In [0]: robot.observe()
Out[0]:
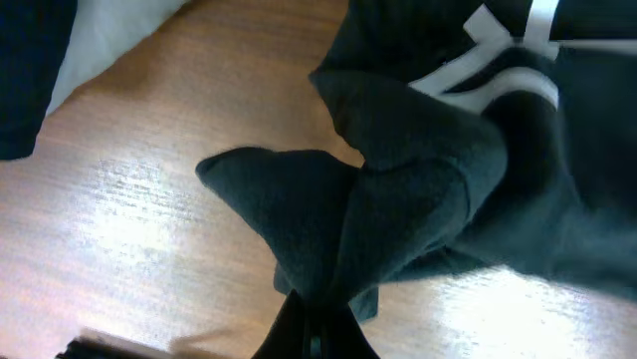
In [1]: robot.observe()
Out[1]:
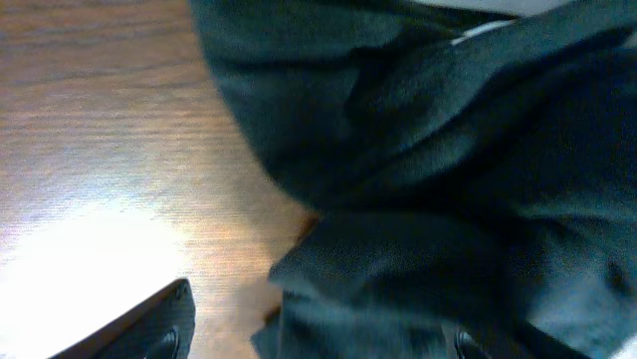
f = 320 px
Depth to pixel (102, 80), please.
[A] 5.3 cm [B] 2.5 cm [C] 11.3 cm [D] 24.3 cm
C
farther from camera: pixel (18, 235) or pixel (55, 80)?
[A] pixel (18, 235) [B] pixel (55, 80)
A
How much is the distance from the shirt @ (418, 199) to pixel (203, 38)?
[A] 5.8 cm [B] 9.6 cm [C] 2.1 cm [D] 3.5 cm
B
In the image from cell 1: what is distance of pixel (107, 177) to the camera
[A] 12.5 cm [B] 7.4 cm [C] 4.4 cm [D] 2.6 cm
A
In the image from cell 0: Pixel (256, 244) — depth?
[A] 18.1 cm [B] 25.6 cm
B
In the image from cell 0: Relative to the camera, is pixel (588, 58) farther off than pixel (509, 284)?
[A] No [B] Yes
A
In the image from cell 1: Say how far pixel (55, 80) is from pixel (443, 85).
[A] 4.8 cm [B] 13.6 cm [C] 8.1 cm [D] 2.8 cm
B
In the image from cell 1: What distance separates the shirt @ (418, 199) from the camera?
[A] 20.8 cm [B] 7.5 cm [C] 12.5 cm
C
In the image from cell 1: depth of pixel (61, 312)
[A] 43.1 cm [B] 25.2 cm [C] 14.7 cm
C
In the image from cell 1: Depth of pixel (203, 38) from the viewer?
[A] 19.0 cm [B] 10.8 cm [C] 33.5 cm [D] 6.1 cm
B
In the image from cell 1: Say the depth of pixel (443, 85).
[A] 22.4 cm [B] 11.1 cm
B
